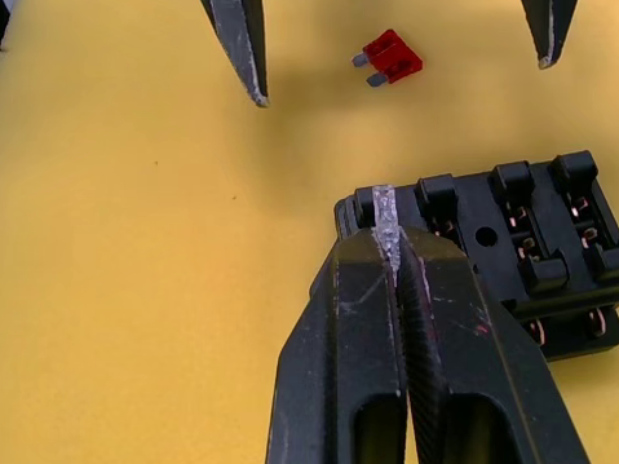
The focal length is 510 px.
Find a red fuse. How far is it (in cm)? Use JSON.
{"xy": [388, 53], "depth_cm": 16.9}
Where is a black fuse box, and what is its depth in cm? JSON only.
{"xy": [538, 232], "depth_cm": 12.2}
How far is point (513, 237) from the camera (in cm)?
12.3
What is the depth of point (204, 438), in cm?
11.9
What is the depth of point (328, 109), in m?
0.162
